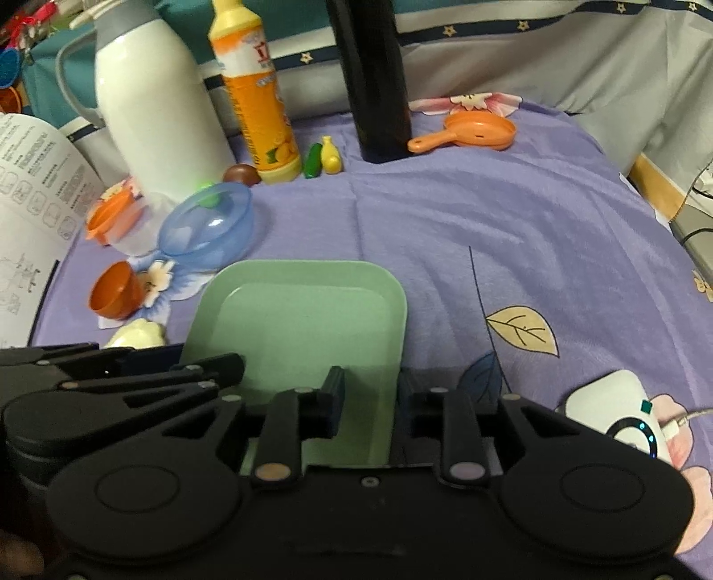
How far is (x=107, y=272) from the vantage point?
28.0 centimetres

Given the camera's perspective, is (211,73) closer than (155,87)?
No

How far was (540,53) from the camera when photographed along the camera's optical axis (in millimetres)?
317

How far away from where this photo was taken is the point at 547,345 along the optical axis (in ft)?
0.630

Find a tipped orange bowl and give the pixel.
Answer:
[114,292]

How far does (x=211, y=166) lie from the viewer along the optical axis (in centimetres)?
37.1

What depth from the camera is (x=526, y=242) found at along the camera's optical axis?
0.252m

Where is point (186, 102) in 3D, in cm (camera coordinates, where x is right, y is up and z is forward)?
(-21.7, 22.8, 30.1)

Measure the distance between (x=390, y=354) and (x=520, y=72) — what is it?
0.444 meters

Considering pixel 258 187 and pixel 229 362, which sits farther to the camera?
pixel 258 187

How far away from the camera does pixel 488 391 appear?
0.605 ft

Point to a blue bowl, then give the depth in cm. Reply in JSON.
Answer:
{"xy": [210, 228], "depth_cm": 34.1}

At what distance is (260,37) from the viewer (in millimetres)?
241

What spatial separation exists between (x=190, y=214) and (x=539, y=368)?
0.353 m

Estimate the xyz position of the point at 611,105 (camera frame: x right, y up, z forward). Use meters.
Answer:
(0.381, 0.296, 0.350)

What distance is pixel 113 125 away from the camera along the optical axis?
26.8 centimetres

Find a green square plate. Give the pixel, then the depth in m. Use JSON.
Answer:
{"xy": [303, 321], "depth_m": 0.184}

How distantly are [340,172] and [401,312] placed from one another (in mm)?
240

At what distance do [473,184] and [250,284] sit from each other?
0.233 metres

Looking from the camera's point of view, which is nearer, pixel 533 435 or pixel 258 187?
pixel 533 435
